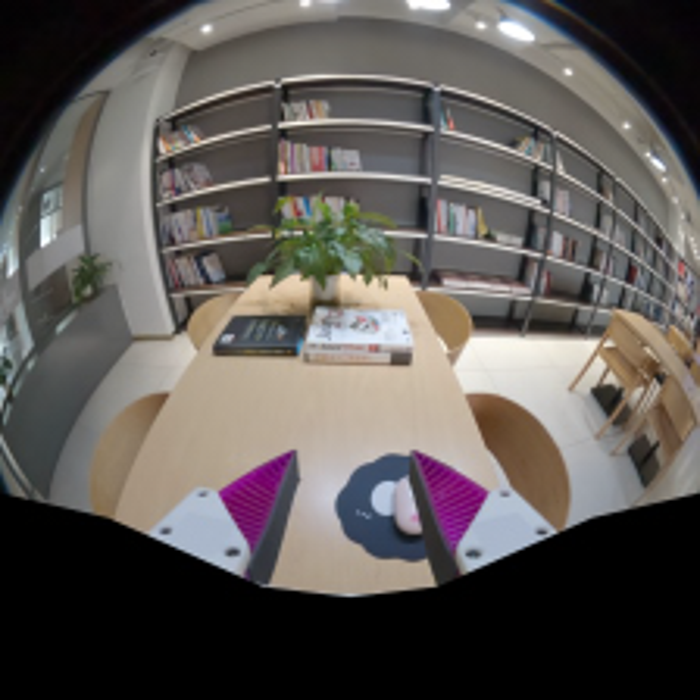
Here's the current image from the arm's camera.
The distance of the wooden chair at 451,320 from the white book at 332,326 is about 0.55 m.
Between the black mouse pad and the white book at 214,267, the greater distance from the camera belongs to the white book.
